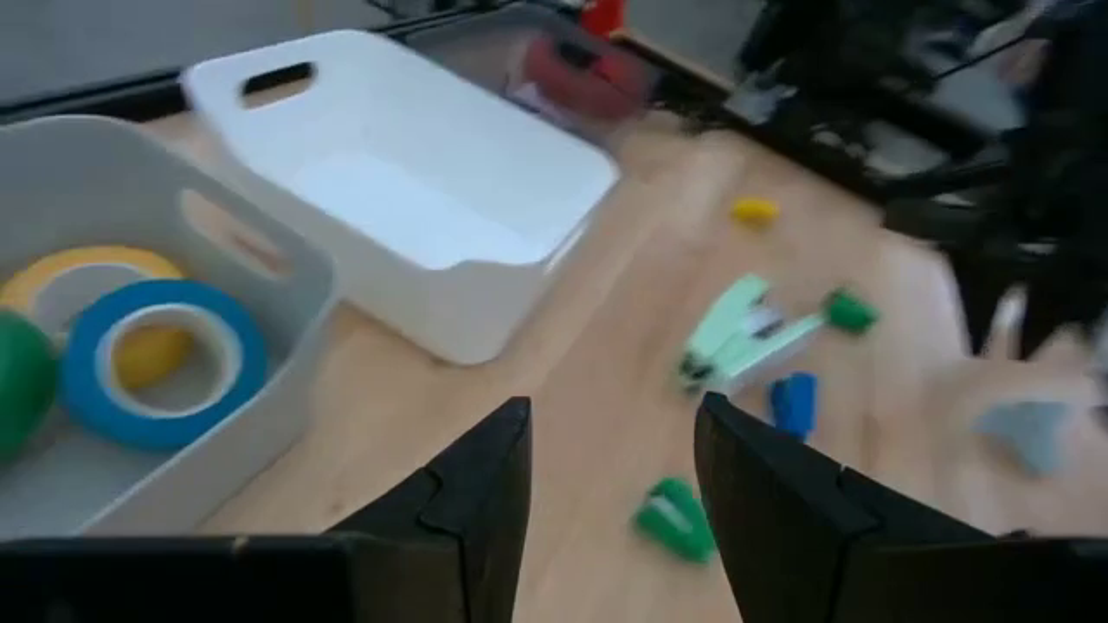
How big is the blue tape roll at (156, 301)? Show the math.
Physical span: about 6.1 cm
Edge pixels: (163, 281), (163, 449)
Span in the image = 449 - 281 = 168 px
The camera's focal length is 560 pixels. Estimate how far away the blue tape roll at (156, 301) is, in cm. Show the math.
Depth = focal length * physical span / span in the image = 560 * 6.1 / 168 = 20.3 cm
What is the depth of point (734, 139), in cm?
64.3
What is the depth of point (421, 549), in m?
0.047
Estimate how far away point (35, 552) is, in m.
0.036
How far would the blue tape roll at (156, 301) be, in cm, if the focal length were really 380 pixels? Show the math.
Depth = focal length * physical span / span in the image = 380 * 6.1 / 168 = 13.8 cm
